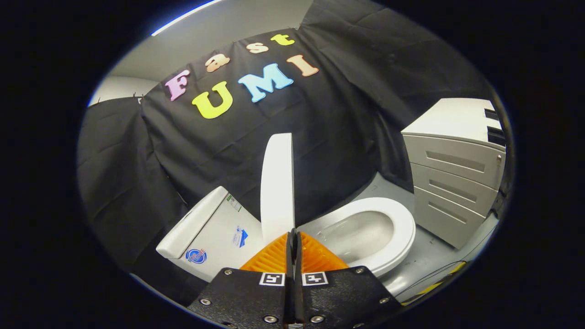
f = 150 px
between pixel x=377, y=132 and pixel x=351, y=272 which is further from camera
Format: JSON

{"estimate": "pixel x=377, y=132"}

how far away is pixel x=401, y=223 from the camera in this shot
Report lengths in centimeters. Format: JSON

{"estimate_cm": 28.8}

Which is the more faraway one, pixel x=389, y=151 or pixel x=225, y=120? Format: JSON

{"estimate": "pixel x=389, y=151"}

Give me the depth of pixel x=369, y=131. Report lengths in centimeters. Format: JSON

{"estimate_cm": 102.2}

I'd like the distance from the camera to pixel x=328, y=159. Report lengths in centimeters. Format: JSON

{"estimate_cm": 101.9}

